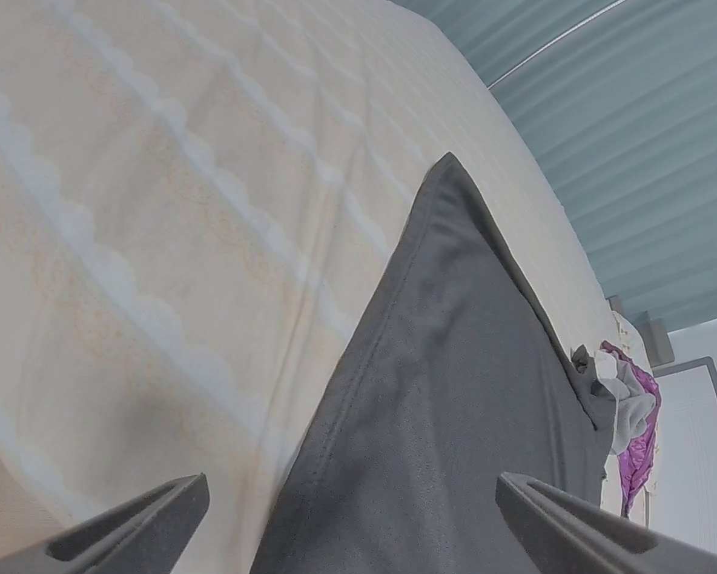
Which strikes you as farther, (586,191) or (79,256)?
(586,191)

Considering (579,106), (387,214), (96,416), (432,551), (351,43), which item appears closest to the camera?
(96,416)

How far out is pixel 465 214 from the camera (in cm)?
33.4

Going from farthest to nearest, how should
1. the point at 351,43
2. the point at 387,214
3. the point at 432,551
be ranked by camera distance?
the point at 351,43
the point at 387,214
the point at 432,551

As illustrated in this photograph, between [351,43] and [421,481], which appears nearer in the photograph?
[421,481]

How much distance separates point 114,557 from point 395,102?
432 millimetres

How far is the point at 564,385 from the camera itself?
0.404 m

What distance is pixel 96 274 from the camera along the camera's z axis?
103 millimetres

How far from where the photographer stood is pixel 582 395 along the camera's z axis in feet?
1.427

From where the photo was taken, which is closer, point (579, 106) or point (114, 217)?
point (114, 217)

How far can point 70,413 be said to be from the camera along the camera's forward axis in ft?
0.265

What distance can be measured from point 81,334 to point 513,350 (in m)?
0.346

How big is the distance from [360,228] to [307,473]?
15.7 centimetres

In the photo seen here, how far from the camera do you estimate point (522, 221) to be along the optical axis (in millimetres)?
539

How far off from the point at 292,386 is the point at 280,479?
0.044m

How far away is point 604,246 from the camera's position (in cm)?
144.0

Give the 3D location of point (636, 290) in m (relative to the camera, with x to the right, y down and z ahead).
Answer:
(1.595, -0.032, 1.456)

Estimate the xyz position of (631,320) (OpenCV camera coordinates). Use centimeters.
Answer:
(168.3, 15.6, 156.5)

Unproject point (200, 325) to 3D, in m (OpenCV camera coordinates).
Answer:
(-0.068, 0.015, 0.125)

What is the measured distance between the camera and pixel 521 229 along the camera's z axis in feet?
1.678

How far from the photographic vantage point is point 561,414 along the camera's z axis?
0.346 m

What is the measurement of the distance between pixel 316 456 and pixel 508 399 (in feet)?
0.699

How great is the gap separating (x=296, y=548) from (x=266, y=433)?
5.4 centimetres
